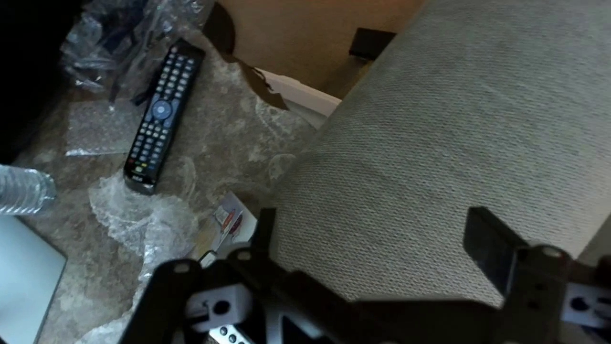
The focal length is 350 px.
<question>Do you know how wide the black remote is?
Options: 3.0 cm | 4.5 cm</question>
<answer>4.5 cm</answer>
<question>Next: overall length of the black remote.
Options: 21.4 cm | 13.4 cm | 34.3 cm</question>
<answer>21.4 cm</answer>
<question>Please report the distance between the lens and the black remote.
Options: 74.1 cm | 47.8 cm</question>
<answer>47.8 cm</answer>
